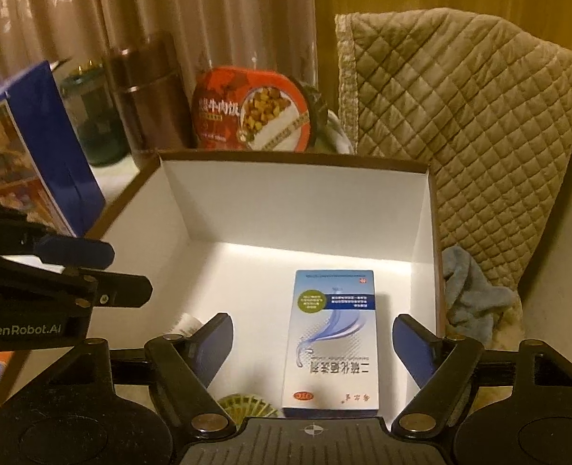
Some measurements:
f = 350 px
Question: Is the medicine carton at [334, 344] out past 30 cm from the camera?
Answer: No.

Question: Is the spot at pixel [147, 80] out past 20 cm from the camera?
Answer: Yes.

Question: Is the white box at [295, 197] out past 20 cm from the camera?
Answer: Yes.

